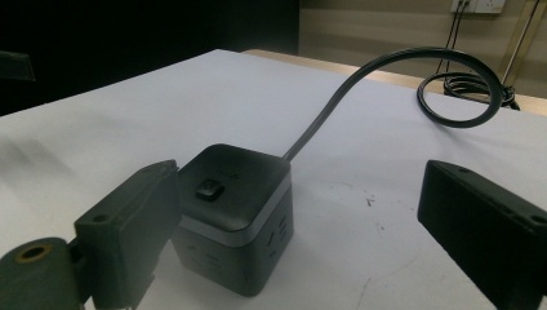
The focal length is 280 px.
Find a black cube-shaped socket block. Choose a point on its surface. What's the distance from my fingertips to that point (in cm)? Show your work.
Where the fingertips would meet: pixel (295, 171), depth ≈ 11.2 cm
Black cube-shaped socket block: pixel (232, 235), depth ≈ 12.5 cm
Forward = object depth - fingertip depth = 12.5 - 11.2 = 1.3 cm
Right of the fingertips ≈ -2.7 cm
Down from the fingertips ≈ 3.0 cm
Total distance = √(forward² + right² + down²) = √(1.3² + (-2.7)² + 3.0²) = 4.2 cm
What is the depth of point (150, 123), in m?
0.338
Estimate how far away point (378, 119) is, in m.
0.301
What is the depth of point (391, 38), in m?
1.278
